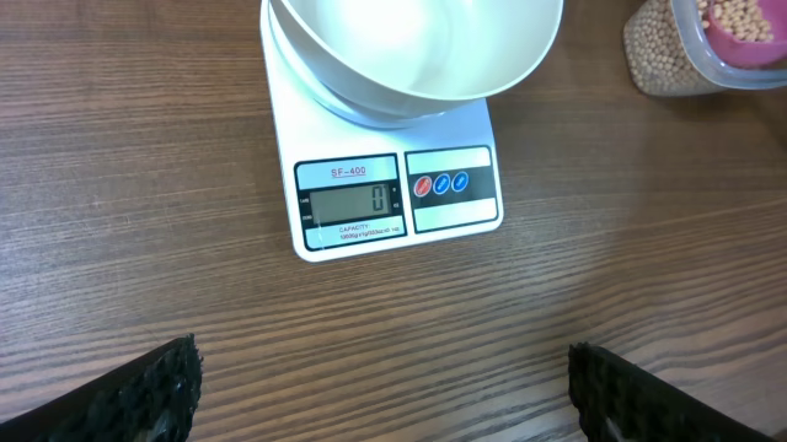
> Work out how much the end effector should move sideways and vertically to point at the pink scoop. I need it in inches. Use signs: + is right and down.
+10.9, -2.1
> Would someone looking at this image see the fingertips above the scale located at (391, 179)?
no
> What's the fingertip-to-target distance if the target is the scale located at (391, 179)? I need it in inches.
7.0
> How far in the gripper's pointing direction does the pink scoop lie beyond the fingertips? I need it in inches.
10.5
